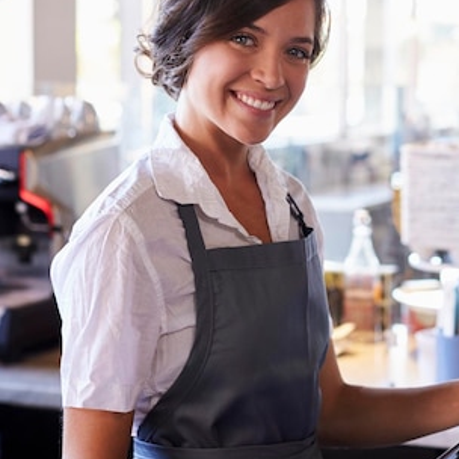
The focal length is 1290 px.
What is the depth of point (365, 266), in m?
3.52
